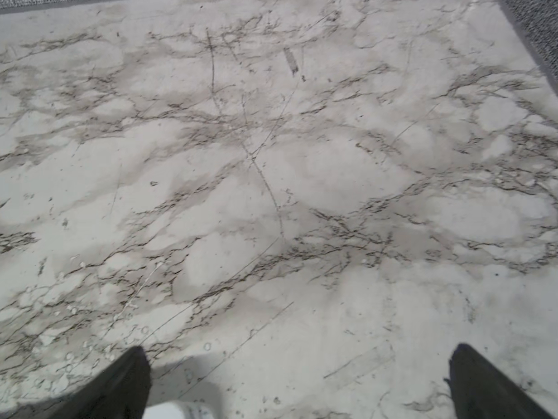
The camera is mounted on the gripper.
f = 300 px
Tell which is farther away: the point at (42,173) or the point at (219,406).
The point at (42,173)
In this image, which is closer: the point at (420,128) or the point at (332,27)?
The point at (420,128)
how far away is the point at (390,411) from the camera in this shot
Say it as you would aloud.
Twenty-three centimetres
How far away does the point at (497,34) sit from the point where this was shot? Say it as you would aloud.
Thirty-seven centimetres
From where this photo was taken, how far away is the point at (100,194)? Say it as you would aloud.
Thirty-three centimetres
How far is the point at (332,27) to the point at (219,406)? Say it as you would aloud.
Forty-two centimetres
Distance between the point at (100,194) and the point at (390,411) please
Say it as you would aloud.
Thirty-two centimetres
How far apart, point to point, are the point at (497,34) and the point at (42,173)? Say it as you would aloud.
Fifty-seven centimetres
